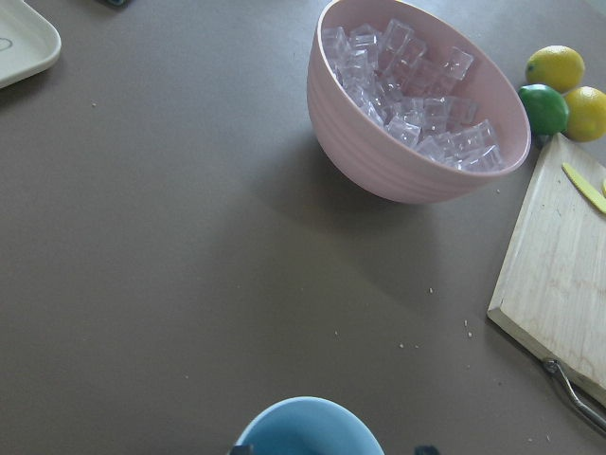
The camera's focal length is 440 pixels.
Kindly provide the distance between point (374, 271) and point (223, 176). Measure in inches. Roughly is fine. Around 6 inches
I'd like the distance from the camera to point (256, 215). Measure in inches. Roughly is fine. Around 13 inches
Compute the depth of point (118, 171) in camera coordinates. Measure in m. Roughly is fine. Around 0.31 metres
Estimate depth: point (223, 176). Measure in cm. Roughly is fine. Around 35 centimetres
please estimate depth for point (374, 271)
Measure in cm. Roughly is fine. Around 36 centimetres
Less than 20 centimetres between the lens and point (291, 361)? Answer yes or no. No
